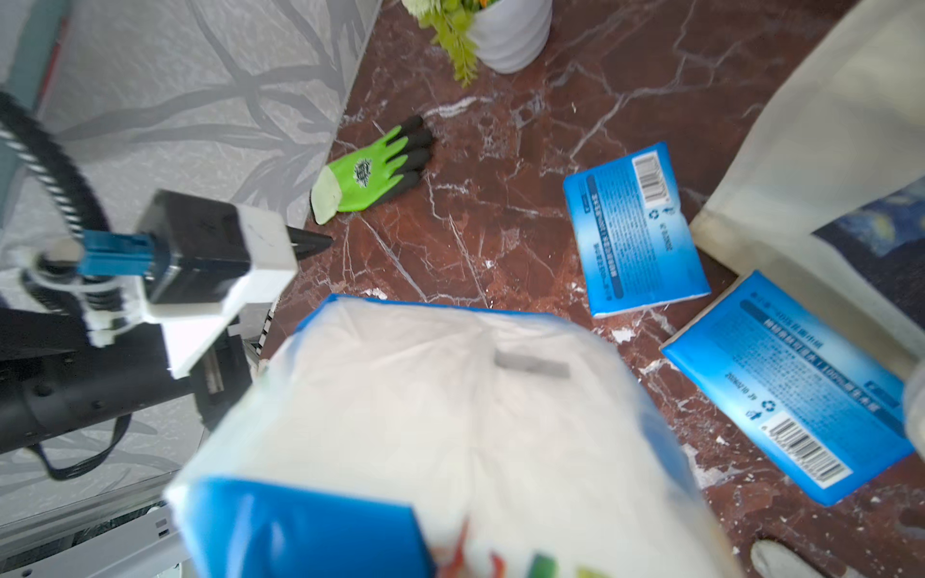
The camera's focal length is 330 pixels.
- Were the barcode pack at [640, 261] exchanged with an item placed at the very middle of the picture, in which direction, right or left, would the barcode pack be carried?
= left
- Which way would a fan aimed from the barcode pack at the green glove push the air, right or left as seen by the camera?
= left
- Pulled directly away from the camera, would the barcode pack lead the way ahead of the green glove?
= no
